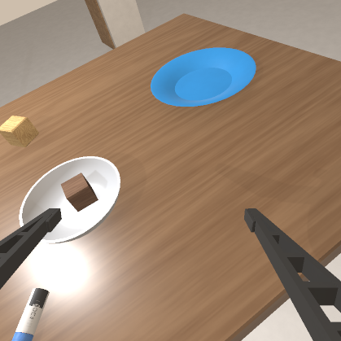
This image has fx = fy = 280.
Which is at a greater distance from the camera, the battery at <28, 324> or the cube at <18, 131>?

The cube.

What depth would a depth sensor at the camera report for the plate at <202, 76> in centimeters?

42.3 cm from the camera.

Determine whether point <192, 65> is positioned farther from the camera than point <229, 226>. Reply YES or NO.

YES.

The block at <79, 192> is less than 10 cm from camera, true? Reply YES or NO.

NO.

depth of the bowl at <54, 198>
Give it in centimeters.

Approximately 31.8 cm.

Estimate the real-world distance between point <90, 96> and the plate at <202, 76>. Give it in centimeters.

Looks like 18.8 cm.

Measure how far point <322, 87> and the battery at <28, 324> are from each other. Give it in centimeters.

Roughly 39.7 cm in a straight line.

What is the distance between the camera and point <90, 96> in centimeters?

Point <90, 96> sits about 47.3 cm away.

